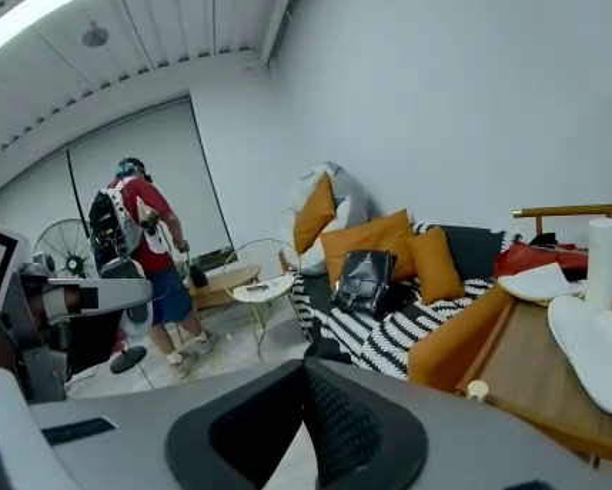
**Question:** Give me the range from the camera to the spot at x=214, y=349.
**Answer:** Somewhere near 1.63 m.

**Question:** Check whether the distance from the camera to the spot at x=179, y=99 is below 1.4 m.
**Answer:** no

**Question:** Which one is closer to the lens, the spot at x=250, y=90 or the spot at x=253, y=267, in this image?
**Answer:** The spot at x=253, y=267, by the look of it.

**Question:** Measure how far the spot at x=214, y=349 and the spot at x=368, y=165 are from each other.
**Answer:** roughly 1.87 m

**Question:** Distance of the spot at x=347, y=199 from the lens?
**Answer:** Approximately 1.27 m.

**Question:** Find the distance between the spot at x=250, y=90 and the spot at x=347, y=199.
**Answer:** I get 2.09 m.

